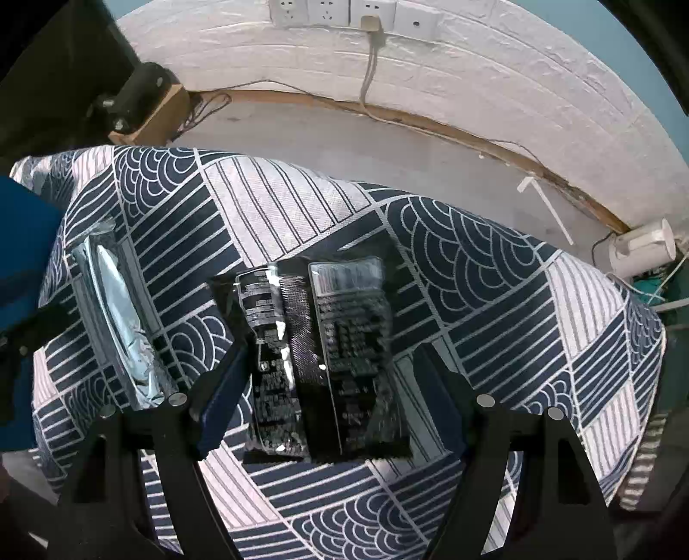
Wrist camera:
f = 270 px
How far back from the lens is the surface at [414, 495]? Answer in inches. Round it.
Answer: 5 in
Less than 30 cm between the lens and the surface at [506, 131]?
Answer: no
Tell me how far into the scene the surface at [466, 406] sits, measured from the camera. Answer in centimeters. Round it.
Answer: 7 cm
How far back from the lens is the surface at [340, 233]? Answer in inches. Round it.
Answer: 5 in
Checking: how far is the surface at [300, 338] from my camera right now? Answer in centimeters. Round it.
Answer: 11 cm
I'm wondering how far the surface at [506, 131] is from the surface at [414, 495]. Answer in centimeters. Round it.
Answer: 70 cm
